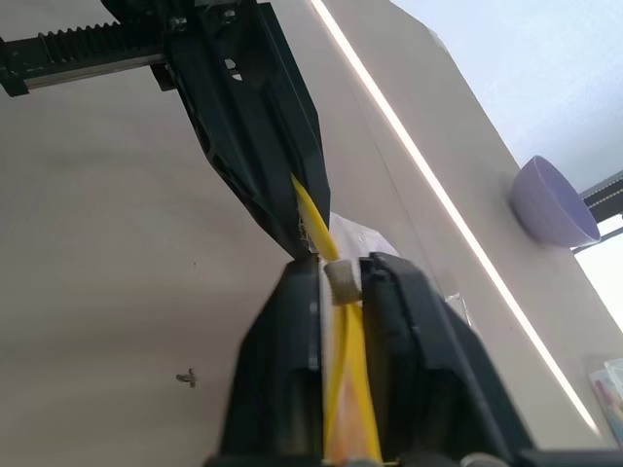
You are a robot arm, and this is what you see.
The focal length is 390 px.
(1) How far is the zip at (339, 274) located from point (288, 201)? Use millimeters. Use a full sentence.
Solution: The zip at (339, 274) and point (288, 201) are 33mm apart.
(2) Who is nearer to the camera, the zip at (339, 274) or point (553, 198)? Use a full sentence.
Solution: Between the zip at (339, 274) and point (553, 198), the one more in the foreground is the zip at (339, 274).
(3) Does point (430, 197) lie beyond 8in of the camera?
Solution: yep
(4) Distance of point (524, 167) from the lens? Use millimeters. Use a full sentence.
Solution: Measured from the camera, point (524, 167) is 486mm away.
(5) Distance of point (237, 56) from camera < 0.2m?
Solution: yep
